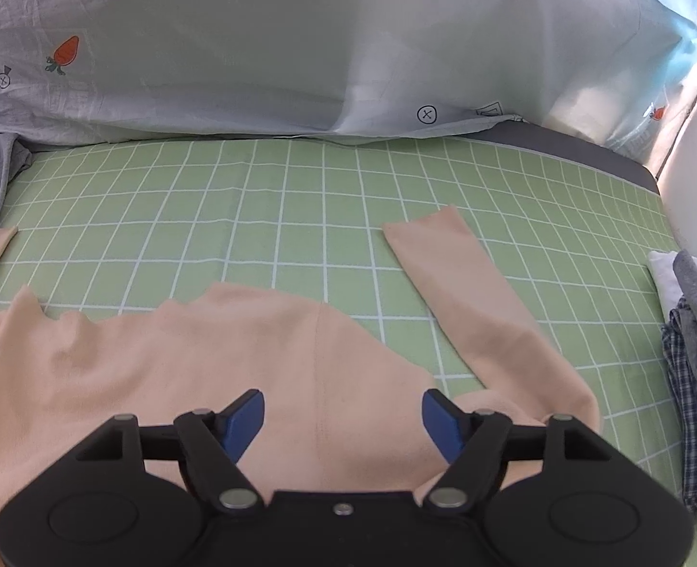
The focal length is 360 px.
Is the spot at pixel [495, 433] or the spot at pixel [566, 248] the nearer one? Answer: spot at pixel [495, 433]
camera to the spot at pixel [566, 356] distance pls
Use mm. Number only. Answer: 254
Find which of the spot at pixel [338, 216] and the spot at pixel [542, 438] lies farther from the camera. Answer: spot at pixel [338, 216]
What's the distance to the spot at pixel [438, 67] from the camera position? Use mm. Number only. Answer: 348
What is the distance between the camera and the spot at pixel [534, 414]? Use mm. Number only. Answer: 214
